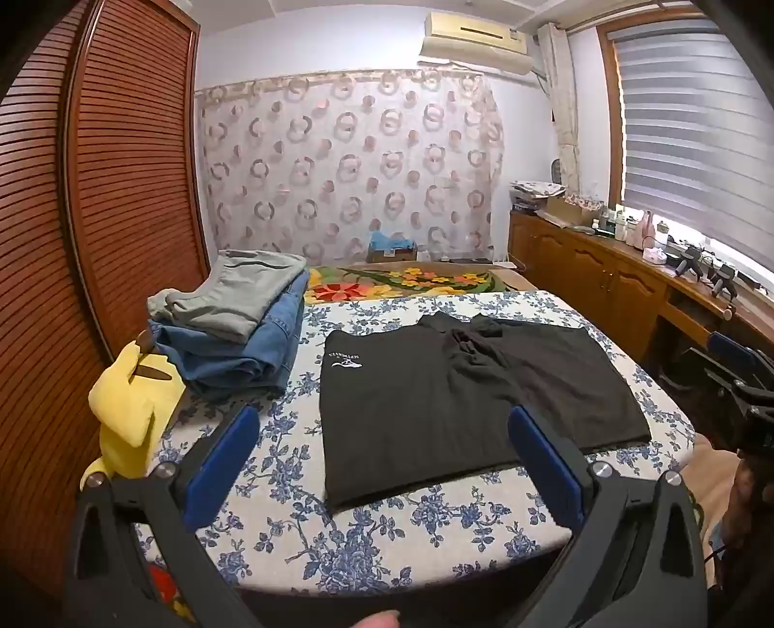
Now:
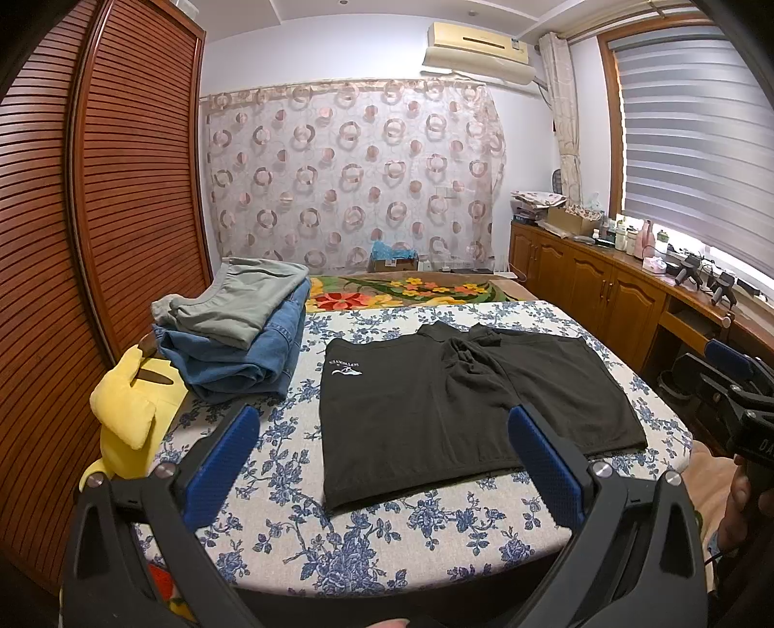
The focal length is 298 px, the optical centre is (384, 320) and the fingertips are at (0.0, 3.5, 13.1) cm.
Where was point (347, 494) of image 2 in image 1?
[349, 491]
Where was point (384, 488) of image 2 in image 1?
[387, 484]
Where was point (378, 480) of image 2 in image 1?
[381, 475]
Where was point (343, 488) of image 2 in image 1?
[345, 484]
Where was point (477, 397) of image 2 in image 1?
[480, 389]
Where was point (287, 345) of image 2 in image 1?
[285, 338]
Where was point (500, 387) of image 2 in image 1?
[503, 378]
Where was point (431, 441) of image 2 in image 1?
[434, 434]
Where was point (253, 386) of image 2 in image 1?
[251, 381]
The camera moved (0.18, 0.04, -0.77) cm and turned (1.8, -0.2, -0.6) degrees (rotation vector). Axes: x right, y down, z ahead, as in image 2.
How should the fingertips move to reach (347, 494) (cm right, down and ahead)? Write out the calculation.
In image 1: (349, 491)
Lens distortion: too large to triangulate
Depth ≈ 22.1 cm
Right of the camera ≈ -3.2 cm
Down from the camera ≈ 14.8 cm
From the fingertips = (right, down, depth) − fingertips = (-3.2, 14.8, 22.1) − (0.0, 3.5, 13.1) = (-3.2, 11.3, 9.0) cm
Between the fingers? no
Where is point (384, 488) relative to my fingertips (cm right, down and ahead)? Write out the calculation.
In image 1: (387, 484)
Lens distortion: too large to triangulate
Depth ≈ 23.0 cm
Right of the camera ≈ 0.0 cm
Down from the camera ≈ 14.6 cm
From the fingertips = (right, down, depth) − fingertips = (0.0, 14.6, 23.0) − (0.0, 3.5, 13.1) = (0.0, 11.1, 9.9) cm
Between the fingers? no
